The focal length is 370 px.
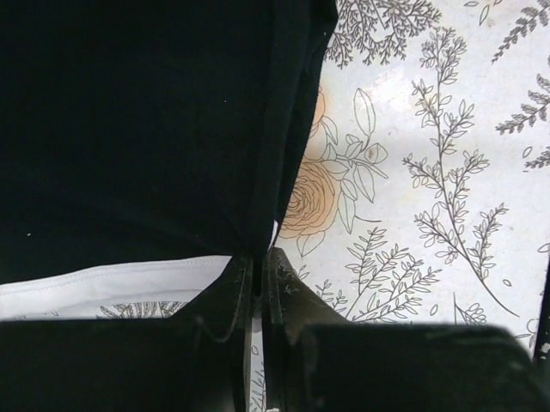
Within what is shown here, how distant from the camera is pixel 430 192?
0.539ft

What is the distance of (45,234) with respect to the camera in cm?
18.3

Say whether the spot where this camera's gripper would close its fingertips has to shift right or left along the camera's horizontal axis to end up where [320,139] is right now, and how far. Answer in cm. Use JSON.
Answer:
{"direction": "right", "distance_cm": 2.5}

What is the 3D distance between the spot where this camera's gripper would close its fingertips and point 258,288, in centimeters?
4.5

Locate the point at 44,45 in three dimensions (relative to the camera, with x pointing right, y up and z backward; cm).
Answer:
(-10.9, 7.6, -17.2)

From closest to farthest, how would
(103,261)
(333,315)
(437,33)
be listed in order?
(333,315) → (437,33) → (103,261)

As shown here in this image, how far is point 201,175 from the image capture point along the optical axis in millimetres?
170

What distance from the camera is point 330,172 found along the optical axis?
169 mm

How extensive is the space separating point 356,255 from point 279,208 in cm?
4.2

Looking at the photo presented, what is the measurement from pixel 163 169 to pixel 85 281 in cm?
7.3

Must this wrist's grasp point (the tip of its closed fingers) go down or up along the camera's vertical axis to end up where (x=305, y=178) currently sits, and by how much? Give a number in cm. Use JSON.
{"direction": "up", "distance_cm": 3.3}

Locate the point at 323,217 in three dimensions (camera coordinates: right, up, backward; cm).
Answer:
(2.2, -0.5, -17.2)

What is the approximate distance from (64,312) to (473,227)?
0.677 ft

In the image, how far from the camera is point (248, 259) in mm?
122

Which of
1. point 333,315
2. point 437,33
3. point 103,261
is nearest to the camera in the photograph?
point 333,315

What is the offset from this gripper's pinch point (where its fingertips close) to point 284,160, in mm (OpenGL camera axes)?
(9, 41, -18)

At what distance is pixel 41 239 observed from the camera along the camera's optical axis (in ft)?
0.603

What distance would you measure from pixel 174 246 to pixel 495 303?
15.0 cm

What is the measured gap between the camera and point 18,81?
17.6 centimetres

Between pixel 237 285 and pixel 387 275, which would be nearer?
pixel 237 285

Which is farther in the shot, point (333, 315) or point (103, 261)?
point (103, 261)

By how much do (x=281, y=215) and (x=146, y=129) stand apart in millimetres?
75

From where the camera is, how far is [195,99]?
16.7 centimetres

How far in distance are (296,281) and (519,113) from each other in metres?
0.125

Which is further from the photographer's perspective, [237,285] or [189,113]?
[189,113]

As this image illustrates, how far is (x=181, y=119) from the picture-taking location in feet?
0.553

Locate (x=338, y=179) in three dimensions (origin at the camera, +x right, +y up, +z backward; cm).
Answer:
(2.9, 1.2, -16.9)
